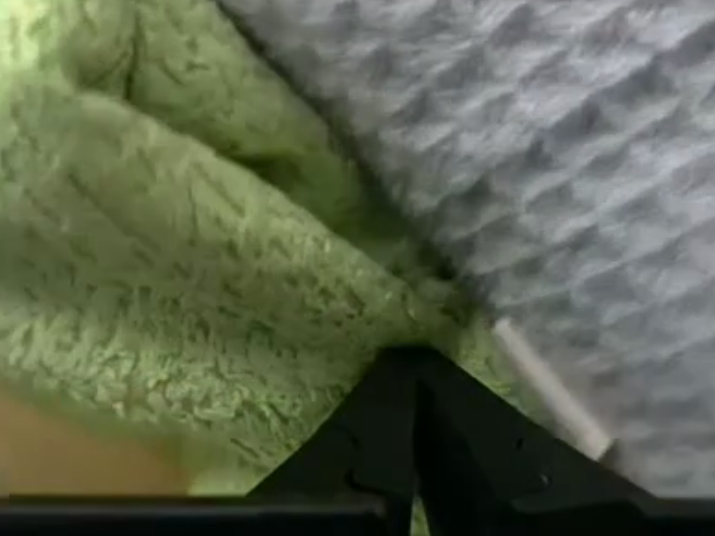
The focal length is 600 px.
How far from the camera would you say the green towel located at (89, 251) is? 9.4 cm
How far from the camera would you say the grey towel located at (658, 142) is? 8.6 cm
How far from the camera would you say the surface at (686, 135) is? 8.5 cm
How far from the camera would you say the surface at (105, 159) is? 8.8 cm
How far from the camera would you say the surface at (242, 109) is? 9.7 cm
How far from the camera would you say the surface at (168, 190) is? 9.1 cm
